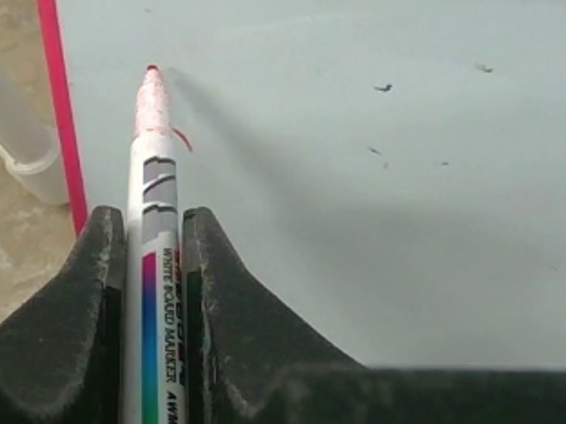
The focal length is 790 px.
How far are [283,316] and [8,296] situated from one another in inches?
15.13

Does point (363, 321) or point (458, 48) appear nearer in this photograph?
point (458, 48)

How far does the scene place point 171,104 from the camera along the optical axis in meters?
0.210

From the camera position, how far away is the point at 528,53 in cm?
16.3

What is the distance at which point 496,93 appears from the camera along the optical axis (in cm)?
17.0

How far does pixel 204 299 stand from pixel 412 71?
0.295ft

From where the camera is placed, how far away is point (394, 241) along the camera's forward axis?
7.97 inches

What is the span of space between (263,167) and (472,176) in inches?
2.12

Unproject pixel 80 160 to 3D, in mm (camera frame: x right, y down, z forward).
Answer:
(-62, -16, 235)

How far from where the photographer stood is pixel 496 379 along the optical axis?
0.120 feet

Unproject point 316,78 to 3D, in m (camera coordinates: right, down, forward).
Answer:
(0.007, -0.032, 0.188)

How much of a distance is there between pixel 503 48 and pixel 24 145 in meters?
0.310

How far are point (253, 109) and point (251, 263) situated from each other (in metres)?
0.050

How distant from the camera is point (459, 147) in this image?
0.181 m

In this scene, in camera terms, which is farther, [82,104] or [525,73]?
[82,104]

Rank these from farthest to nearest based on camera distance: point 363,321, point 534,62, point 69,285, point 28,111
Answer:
point 28,111 > point 363,321 > point 534,62 > point 69,285

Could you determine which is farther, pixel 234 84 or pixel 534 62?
pixel 234 84

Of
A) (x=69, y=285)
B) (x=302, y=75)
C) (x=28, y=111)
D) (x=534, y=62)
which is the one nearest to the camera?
(x=69, y=285)

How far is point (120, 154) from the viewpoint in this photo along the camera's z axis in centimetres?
22.7

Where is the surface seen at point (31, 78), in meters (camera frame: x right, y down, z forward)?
(-0.179, -0.094, 0.536)

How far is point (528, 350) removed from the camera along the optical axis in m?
0.200

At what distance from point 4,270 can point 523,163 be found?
1.177ft

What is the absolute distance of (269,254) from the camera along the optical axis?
0.735 ft
